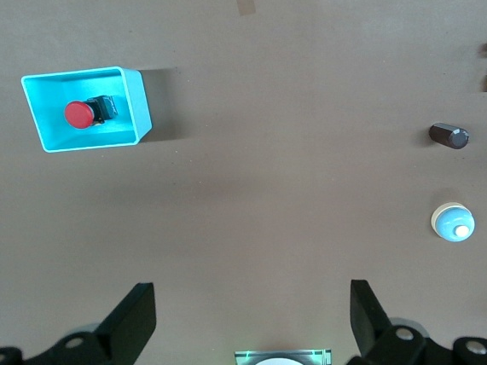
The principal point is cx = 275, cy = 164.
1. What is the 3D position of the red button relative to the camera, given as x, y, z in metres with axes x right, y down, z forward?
[-0.269, -0.069, 0.449]
